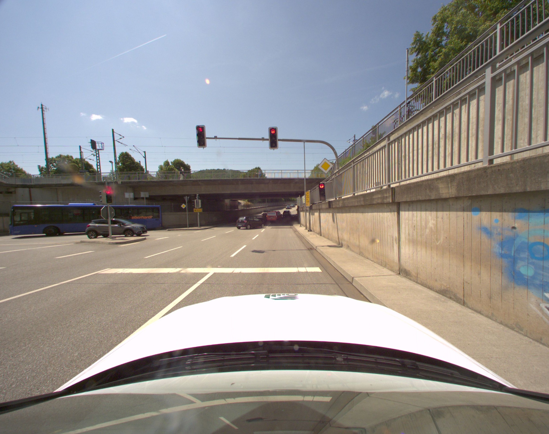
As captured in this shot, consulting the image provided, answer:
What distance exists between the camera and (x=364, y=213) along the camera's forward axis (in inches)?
249

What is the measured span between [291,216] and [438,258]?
4737 cm

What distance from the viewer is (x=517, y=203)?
2.27 metres

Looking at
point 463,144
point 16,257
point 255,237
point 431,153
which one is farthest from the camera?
point 255,237

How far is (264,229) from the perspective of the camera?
72.7 ft

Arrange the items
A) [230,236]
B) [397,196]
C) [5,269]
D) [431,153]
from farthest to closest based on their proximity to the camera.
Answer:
[230,236] → [5,269] → [397,196] → [431,153]

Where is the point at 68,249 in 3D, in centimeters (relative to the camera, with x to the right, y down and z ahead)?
(-1089, 170, 1066)

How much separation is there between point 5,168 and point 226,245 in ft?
262

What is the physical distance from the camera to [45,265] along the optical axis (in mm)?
6768

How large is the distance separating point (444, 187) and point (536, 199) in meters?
1.05

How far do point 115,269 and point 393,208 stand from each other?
7.72 meters

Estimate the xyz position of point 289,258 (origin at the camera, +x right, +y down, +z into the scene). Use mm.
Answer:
(380, 1489, 7234)

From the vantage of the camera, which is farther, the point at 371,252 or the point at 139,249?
the point at 139,249

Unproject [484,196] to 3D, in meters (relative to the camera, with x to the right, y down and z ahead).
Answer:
(2.63, -0.25, 2.62)

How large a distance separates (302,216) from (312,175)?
7.94m

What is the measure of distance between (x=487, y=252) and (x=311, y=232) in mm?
13918

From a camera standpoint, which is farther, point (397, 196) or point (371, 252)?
point (371, 252)

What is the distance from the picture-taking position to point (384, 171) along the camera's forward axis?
17.0 ft

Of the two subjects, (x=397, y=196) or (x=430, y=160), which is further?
(x=397, y=196)

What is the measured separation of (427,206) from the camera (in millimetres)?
3654

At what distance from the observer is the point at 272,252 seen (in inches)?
342

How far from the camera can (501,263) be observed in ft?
8.02

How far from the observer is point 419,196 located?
3.69 m
